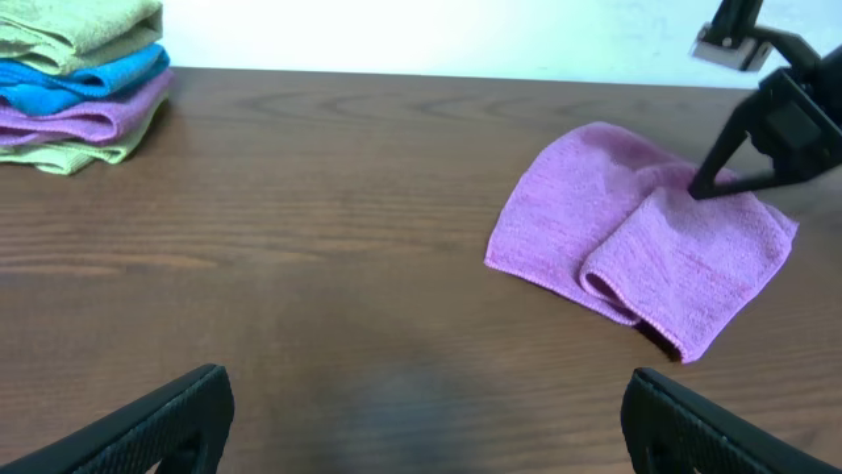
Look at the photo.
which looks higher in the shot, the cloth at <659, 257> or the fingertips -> the cloth at <659, 257>
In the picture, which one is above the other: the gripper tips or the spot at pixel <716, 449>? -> the gripper tips
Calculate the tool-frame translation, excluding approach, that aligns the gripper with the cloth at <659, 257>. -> right: 0.193 m / down: 0.096 m
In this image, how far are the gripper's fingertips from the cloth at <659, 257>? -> 0.320 m
